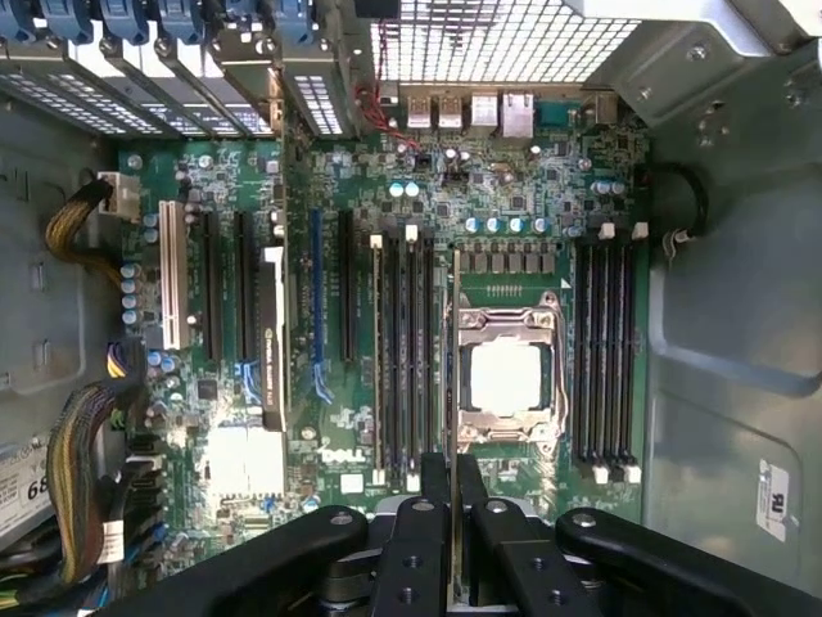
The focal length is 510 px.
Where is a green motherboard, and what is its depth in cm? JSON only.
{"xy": [332, 266], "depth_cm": 30.8}
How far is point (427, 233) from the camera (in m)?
0.294
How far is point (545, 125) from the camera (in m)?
0.302
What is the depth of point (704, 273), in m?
0.264
